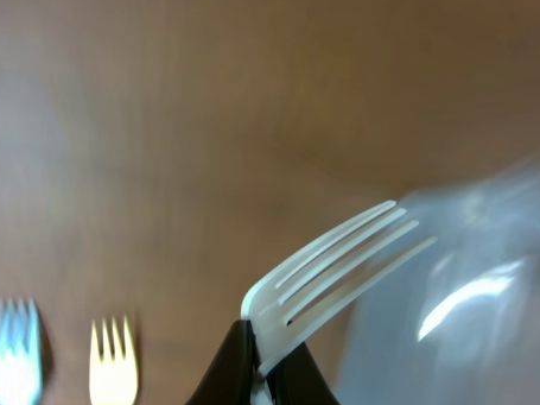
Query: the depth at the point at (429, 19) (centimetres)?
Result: 26.6 cm.
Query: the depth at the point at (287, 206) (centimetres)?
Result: 24.4 cm.
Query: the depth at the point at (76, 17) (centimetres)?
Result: 22.1 cm.
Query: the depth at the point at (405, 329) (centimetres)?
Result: 25.9 cm.
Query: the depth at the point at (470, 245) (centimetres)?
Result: 27.0 cm.
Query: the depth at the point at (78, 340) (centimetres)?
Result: 21.8 cm.
